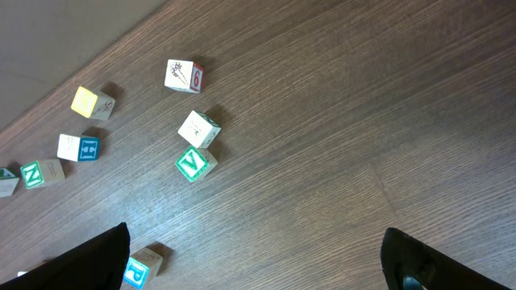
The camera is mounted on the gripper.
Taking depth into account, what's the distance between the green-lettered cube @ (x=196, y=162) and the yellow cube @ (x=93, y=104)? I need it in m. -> 0.145 m
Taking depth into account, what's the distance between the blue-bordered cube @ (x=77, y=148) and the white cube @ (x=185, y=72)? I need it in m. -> 0.163 m
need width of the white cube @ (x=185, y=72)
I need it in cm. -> 3.9 cm
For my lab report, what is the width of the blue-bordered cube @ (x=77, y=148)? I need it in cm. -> 2.8 cm
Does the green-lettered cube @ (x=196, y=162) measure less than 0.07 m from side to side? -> Yes
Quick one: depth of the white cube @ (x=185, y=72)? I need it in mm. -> 280 mm
